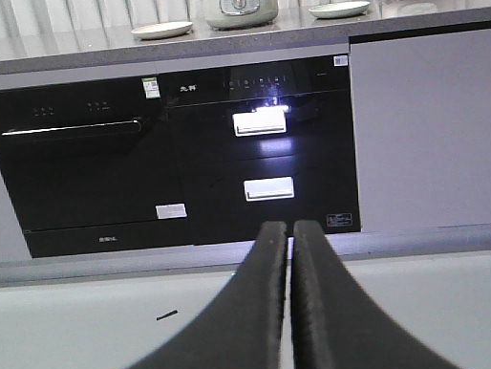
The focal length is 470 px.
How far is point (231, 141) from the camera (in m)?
1.516
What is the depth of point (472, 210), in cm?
158.1
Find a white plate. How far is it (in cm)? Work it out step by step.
Position in the image: (352, 7)
Endpoints: (312, 13), (368, 6)
Span in the image = sqrt((368 - 312)**2 + (13 - 6)**2) = 56 px
Physical span ~ 17.2 cm
Distance = focal length * physical span / span in the image = 470 * 17.2 / 56 = 144.4 cm
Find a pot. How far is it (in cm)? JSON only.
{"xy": [247, 4], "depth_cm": 144.0}
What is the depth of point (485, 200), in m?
1.563
